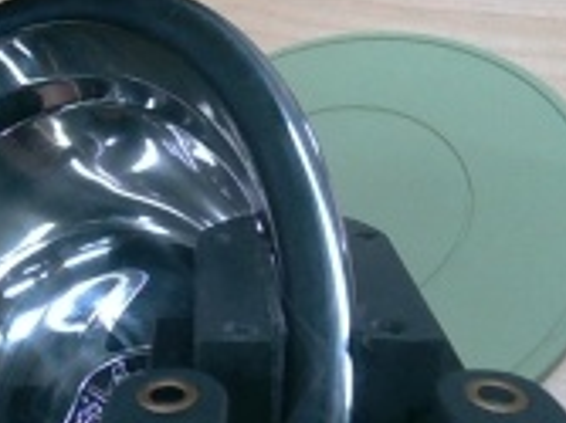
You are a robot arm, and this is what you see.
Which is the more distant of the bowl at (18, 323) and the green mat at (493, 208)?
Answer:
green mat
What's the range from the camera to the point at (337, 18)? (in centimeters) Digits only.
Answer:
29.6
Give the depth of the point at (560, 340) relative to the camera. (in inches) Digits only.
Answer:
7.7
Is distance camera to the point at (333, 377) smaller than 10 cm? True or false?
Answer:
True
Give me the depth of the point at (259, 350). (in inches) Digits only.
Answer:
3.1
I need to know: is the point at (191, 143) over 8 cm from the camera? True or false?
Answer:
True
